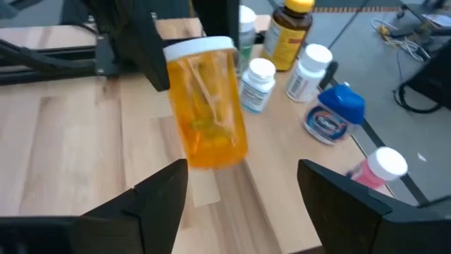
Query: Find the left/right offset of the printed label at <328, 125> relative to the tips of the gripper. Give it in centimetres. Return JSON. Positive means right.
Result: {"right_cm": 15}
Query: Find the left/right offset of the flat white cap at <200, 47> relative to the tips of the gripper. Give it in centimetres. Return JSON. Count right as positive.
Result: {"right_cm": -2}
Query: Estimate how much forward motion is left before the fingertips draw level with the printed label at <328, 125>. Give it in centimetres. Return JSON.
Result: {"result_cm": 23}
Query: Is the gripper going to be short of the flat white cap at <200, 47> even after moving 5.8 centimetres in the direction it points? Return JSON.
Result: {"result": false}
